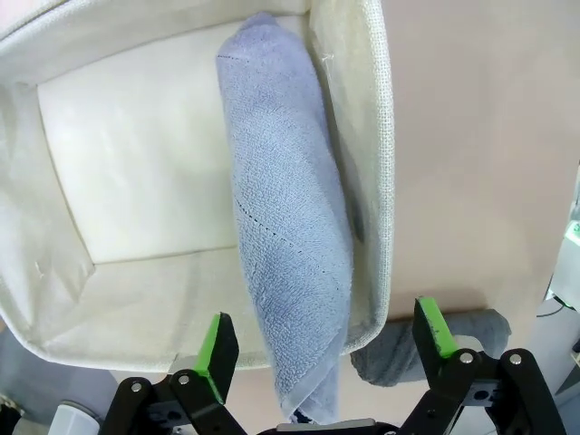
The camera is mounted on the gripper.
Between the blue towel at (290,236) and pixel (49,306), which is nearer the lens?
Looking at pixel (49,306) and the blue towel at (290,236), the camera sits closer to the blue towel at (290,236).
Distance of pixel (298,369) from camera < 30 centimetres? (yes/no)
Yes
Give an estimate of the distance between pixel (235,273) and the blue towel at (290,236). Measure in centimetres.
distance from pixel (235,273) to the blue towel at (290,236) is roughly 13.5 centimetres
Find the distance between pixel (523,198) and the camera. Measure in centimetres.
In camera coordinates, pixel (523,198) has a depth of 31.1 centimetres.
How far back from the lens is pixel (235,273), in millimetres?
Pixel (235,273) appears at a camera distance of 282 millimetres.
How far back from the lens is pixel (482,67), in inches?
The camera sees pixel (482,67) at a depth of 9.6 inches.
